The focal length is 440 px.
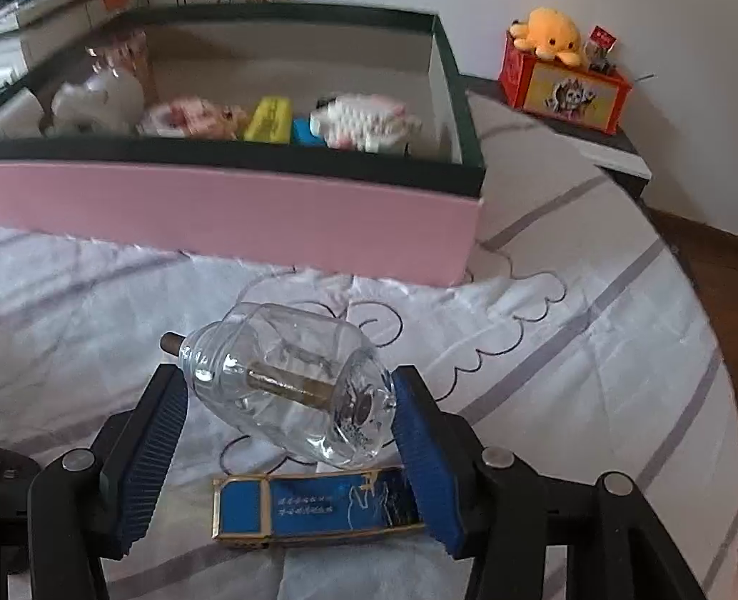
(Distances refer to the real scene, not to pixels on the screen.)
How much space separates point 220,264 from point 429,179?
9.4 centimetres

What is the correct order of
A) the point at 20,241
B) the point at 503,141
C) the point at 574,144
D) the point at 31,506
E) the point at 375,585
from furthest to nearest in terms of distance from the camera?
the point at 574,144, the point at 503,141, the point at 20,241, the point at 375,585, the point at 31,506

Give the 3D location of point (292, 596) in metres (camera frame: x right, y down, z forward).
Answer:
(-0.017, 0.085, 0.104)

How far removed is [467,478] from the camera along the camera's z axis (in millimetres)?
76

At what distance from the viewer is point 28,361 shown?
0.14 metres

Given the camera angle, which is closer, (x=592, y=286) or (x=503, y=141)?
(x=592, y=286)

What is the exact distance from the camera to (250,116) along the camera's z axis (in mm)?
258

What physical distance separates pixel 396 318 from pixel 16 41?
1.00 m

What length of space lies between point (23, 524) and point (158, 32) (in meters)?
0.39

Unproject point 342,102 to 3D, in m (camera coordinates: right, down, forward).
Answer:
(-0.010, -0.094, 0.195)

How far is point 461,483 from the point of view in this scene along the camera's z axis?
0.246 feet

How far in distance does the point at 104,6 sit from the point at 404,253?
1.11 meters

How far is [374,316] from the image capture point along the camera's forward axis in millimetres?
171

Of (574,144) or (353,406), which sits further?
(574,144)

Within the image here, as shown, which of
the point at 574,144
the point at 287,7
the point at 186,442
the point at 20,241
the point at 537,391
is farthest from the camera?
the point at 574,144

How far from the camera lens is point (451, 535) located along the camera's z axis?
0.07m

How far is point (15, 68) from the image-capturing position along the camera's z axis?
63.3 cm

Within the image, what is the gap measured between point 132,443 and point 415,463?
0.06 m

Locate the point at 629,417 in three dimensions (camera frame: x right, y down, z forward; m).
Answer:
(0.105, 0.047, 0.148)

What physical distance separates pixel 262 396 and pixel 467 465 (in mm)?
53

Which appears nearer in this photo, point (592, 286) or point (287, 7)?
point (592, 286)

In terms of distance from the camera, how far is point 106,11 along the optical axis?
0.76 m

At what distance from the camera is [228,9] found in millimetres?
287
